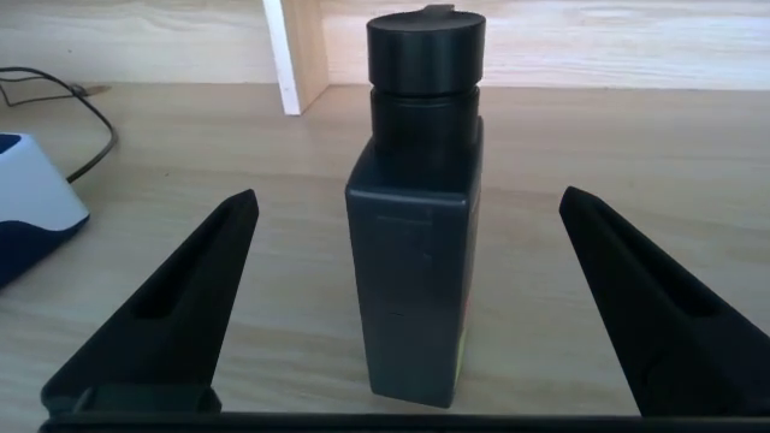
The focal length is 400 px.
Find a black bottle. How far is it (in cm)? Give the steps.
Location: (413, 184)
Edges: (345, 196), (477, 209)
Size in the image = sqrt((477 - 345)**2 + (209 - 196)**2) = 133 px
True size ~ 3.5 cm
Distance from the camera = focal length * true size / size in the image = 400 * 3.5 / 133 = 10.5 cm
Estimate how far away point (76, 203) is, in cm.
26.4
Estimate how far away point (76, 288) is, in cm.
22.7
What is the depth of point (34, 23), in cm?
54.2
